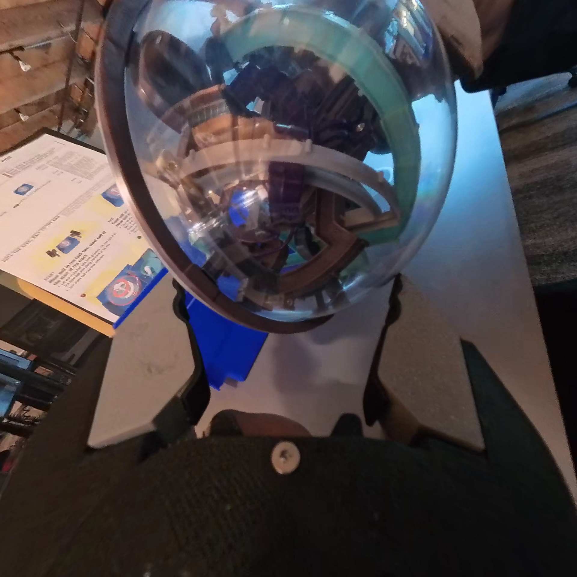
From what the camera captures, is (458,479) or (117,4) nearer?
(458,479)

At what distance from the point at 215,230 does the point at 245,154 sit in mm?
26

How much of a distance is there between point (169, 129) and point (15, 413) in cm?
313.6

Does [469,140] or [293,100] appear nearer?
[293,100]

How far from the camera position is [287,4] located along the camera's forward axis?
76mm

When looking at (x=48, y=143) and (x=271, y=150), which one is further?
(x=48, y=143)

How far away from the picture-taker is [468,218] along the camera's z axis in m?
0.222

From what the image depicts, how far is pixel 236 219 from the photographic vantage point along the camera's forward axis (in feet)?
0.275

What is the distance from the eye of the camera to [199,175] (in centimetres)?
7.9

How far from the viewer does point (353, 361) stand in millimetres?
199

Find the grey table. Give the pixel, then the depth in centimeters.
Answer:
[462,281], 18.7 centimeters

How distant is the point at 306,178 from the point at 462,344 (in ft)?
0.248

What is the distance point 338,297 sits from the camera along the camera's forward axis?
0.348ft

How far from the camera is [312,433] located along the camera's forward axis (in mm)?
181

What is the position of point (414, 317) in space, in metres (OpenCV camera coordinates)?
(0.048, 0.011, 0.092)

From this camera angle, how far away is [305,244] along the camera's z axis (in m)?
0.093

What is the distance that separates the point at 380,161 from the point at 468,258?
0.159m

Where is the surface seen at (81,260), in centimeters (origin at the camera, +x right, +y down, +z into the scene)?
(-33.6, -4.6, 39.2)
